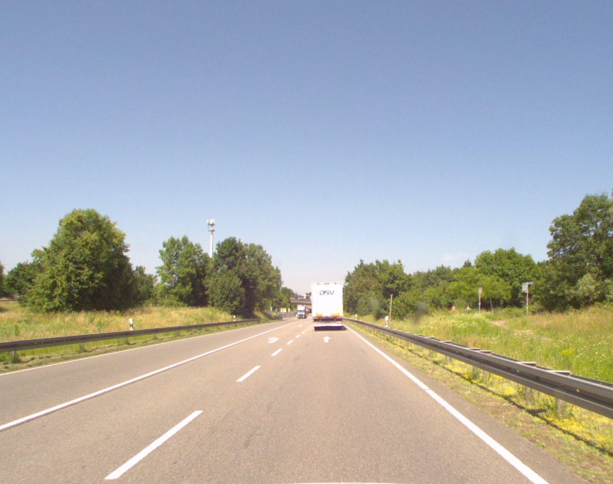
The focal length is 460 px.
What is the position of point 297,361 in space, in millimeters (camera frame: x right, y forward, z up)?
(-275, 13879, -3695)

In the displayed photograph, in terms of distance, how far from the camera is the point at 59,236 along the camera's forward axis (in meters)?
45.8

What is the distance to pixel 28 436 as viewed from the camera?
5596 mm

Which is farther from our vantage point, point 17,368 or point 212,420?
point 17,368

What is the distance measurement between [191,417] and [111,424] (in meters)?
1.07

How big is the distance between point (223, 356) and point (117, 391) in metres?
7.26

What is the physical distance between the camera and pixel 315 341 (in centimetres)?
2341

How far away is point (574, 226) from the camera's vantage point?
4153cm

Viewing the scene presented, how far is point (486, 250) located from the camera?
65.7 m

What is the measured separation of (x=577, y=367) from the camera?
9237 mm

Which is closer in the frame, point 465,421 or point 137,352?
point 465,421

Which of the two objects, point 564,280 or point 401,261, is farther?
point 401,261

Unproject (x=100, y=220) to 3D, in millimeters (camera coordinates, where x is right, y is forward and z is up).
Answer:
(-20832, 48185, 1854)

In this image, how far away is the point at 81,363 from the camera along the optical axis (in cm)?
1429

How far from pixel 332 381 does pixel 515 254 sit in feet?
190

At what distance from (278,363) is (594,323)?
18510 mm

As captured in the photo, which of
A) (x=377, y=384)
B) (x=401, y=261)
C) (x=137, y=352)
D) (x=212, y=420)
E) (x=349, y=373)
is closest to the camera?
(x=212, y=420)

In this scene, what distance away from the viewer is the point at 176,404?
753cm

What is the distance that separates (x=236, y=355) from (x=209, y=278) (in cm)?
6191

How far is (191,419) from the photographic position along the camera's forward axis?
6.42 meters

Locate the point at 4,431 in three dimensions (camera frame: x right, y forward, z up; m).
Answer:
(-3.92, 5.83, -2.45)

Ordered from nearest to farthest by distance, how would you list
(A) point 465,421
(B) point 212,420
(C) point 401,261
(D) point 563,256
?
(A) point 465,421
(B) point 212,420
(D) point 563,256
(C) point 401,261

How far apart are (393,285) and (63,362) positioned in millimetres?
42062
